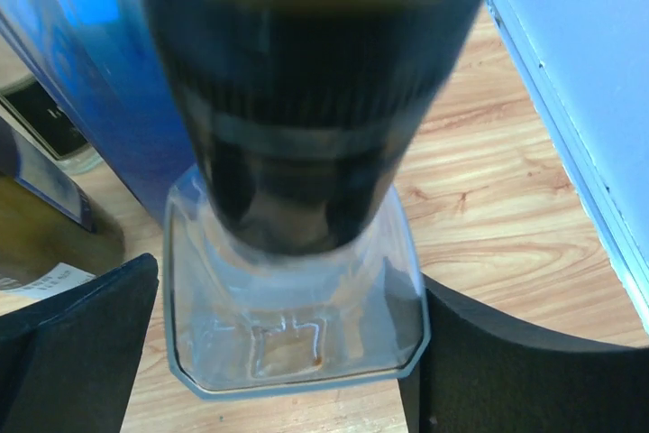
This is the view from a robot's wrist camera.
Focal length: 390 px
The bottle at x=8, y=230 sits 11.1 centimetres from the gripper's fingertips.
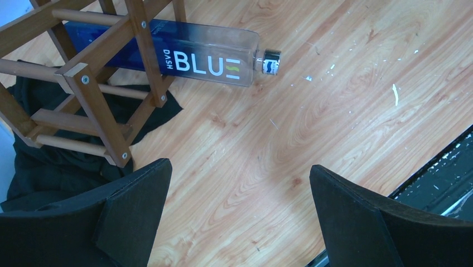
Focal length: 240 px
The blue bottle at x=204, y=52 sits 21.6 centimetres from the gripper's fingertips.
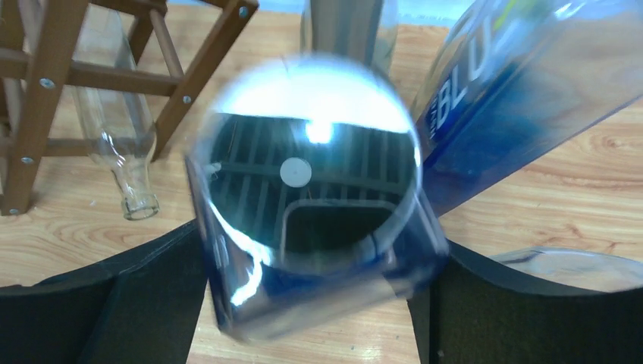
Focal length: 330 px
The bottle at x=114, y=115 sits 25.3 centimetres from the gripper's fingertips.
